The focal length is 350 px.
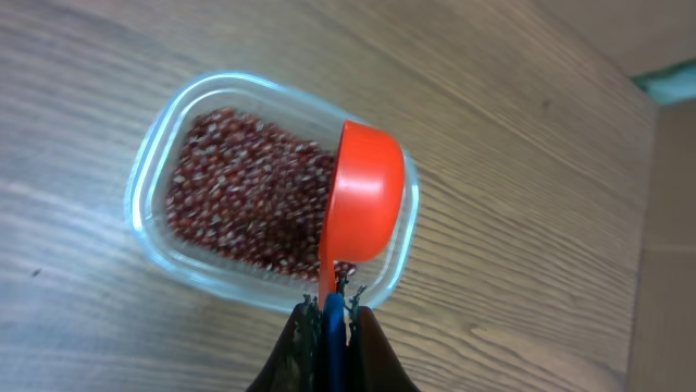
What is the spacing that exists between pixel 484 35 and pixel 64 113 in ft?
1.245

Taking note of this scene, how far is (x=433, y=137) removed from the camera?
1.097 ft

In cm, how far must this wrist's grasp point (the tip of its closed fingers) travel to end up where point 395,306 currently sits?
22.1

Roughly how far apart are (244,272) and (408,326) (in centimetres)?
15.5

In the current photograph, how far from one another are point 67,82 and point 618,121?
1.929 feet

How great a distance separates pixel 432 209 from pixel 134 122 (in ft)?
0.814

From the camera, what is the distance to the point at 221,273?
0.218 metres

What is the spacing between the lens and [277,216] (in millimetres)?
240

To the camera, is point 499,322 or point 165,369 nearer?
point 165,369

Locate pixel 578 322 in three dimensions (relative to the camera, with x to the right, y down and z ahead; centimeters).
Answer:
(26.3, 14.5, 39.6)

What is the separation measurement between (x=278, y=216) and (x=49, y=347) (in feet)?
0.507

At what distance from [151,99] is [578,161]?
0.449 metres

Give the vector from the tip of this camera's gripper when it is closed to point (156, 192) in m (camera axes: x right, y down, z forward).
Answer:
(-0.096, -0.036, 0.084)

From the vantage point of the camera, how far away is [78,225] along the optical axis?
0.218 metres

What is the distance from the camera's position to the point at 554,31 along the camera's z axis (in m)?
0.423

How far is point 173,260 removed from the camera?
17.4 cm

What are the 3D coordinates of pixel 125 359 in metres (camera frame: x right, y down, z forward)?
(-0.139, 0.105, 0.222)

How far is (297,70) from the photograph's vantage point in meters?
0.285

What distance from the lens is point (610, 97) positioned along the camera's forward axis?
1.506ft

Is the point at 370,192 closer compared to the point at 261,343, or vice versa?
the point at 370,192

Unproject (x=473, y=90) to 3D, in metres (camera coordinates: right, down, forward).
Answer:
(0.132, -0.106, 0.361)

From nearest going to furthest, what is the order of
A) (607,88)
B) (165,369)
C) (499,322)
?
1. (165,369)
2. (499,322)
3. (607,88)

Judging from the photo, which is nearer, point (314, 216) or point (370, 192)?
point (370, 192)

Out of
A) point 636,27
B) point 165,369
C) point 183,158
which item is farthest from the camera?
point 636,27

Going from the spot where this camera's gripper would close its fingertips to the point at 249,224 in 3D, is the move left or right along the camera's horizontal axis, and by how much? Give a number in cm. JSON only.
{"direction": "left", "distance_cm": 6.3}

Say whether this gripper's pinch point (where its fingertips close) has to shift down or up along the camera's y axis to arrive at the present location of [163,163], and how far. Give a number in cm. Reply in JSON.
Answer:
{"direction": "up", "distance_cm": 5.0}

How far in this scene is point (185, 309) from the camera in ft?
0.781
